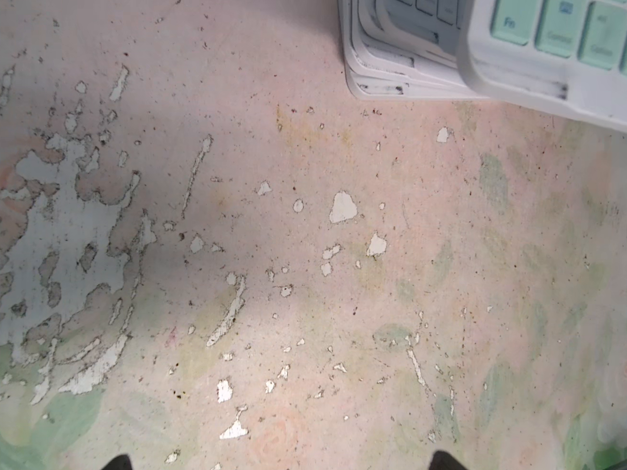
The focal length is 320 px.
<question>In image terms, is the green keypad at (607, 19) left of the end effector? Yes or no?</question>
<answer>No</answer>
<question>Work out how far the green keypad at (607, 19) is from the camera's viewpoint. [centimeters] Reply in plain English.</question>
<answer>Close to 10.7 cm.</answer>
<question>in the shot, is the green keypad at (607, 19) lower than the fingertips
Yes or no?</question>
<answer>No.</answer>
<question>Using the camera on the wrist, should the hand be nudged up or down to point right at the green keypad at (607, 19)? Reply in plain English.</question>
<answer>Camera frame says up.</answer>
